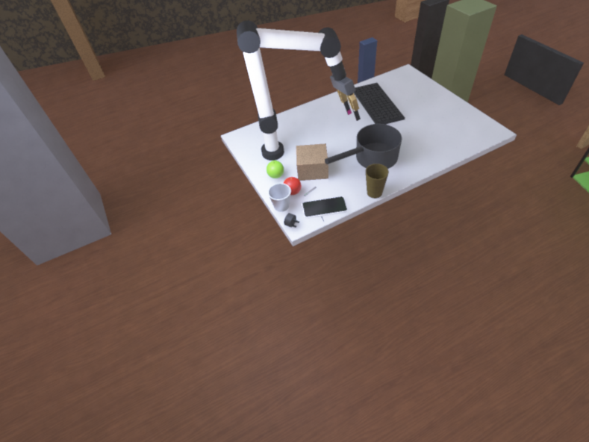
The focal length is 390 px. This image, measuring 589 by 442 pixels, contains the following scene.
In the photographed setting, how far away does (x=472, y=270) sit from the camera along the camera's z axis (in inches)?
84.65

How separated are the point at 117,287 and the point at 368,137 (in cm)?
167.4

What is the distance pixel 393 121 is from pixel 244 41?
0.757 metres

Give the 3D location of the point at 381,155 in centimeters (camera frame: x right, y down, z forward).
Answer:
(32.1, -24.2, 143.5)

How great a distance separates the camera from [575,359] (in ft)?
5.936

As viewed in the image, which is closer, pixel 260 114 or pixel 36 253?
pixel 260 114

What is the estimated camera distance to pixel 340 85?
1.402 meters

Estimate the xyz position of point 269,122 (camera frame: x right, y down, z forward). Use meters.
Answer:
(-0.091, -0.366, 1.445)

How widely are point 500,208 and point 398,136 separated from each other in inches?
50.90

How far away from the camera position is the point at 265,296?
84.67 inches

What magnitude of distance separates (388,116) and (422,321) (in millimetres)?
1047

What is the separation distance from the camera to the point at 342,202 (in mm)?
1395

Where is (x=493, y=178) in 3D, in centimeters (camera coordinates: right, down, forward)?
(132.6, -28.1, 257.3)

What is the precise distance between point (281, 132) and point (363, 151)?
1.350 feet

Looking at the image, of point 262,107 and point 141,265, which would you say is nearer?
point 262,107

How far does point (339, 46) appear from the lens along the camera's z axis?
130.4 centimetres

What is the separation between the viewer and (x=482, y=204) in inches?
96.06

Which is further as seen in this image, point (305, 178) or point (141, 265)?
point (141, 265)

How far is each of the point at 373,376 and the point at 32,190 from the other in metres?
2.011

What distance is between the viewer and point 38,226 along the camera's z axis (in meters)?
2.241

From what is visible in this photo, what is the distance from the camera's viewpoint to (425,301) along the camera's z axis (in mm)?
2056
